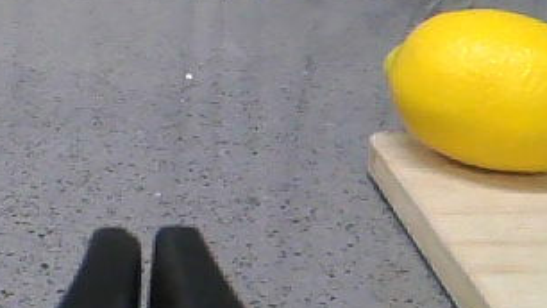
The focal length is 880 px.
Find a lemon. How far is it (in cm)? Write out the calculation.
Position in the image: (497, 88)
Edges: (505, 11), (505, 169)
Apparent span = 169 - 11 = 158 px
Actual span: about 6.3 cm
Depth = focal length * actual span / apparent span = 880 * 6.3 / 158 = 35.1 cm
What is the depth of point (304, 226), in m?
0.357
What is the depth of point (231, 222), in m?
0.360
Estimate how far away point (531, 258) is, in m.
0.300
